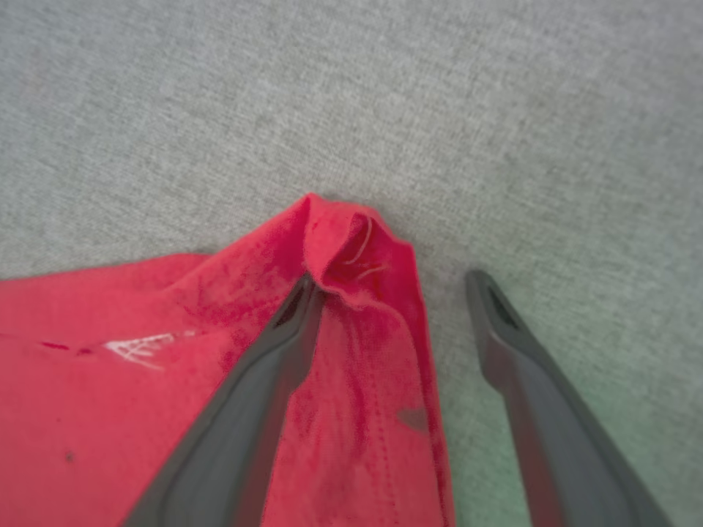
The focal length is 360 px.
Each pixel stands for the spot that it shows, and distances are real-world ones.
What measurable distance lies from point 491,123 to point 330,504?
11.3 cm

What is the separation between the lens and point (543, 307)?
3.40 inches

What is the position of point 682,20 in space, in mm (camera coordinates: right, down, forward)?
(83, -61, 77)

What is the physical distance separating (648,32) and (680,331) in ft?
0.248

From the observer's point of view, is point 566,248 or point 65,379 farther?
point 65,379

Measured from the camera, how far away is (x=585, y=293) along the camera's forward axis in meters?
0.084

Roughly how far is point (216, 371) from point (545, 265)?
0.095m

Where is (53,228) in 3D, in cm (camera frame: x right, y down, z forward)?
(-9.1, -1.1, 11.7)

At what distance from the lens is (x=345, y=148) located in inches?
3.74

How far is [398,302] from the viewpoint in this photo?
0.313 feet

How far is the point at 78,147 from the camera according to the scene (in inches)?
4.43

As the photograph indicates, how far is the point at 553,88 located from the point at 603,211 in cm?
3.3

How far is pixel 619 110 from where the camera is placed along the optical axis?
8.0cm

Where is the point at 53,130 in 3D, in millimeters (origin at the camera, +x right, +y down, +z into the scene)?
(-90, -40, 114)

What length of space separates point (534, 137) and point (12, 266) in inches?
6.37

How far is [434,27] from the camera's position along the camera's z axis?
0.292 feet

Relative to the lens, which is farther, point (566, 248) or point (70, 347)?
point (70, 347)

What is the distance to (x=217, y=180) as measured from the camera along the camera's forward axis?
103 millimetres

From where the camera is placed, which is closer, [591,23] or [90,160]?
[591,23]

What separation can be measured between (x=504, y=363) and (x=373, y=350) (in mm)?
35

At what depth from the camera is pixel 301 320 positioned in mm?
87
